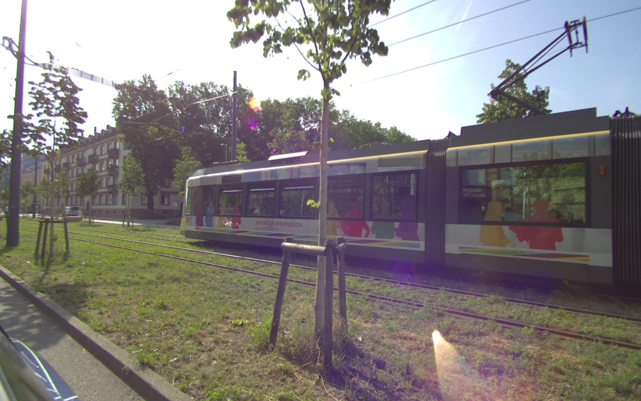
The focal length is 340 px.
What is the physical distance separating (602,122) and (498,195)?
214cm

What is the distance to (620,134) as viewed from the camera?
20.0ft

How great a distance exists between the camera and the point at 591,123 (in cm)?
655

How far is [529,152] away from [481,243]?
2.04 meters

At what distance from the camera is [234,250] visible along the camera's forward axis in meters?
13.6

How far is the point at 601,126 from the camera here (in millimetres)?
6388

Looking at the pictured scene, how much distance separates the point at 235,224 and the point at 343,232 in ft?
16.5

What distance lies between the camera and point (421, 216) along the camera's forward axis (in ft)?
27.2

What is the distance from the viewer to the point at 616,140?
242 inches

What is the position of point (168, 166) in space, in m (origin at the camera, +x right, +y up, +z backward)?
(-23.55, 5.07, -52.58)

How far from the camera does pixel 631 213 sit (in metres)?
5.95

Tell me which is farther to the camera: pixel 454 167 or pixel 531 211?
pixel 454 167

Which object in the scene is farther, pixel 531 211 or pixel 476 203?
pixel 476 203

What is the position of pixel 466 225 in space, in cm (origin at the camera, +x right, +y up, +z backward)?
(323, -54, -763)

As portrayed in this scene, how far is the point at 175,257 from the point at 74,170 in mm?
83850

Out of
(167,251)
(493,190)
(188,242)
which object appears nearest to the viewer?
(493,190)

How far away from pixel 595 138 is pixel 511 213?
1.90m

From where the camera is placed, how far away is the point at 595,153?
6260 millimetres

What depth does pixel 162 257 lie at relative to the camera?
11.2 metres

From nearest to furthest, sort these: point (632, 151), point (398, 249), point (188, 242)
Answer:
1. point (632, 151)
2. point (398, 249)
3. point (188, 242)

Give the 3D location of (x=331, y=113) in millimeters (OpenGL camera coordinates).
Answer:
(109, 834, -3388)

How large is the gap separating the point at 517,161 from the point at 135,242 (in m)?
16.8

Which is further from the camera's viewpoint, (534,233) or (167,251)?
(167,251)
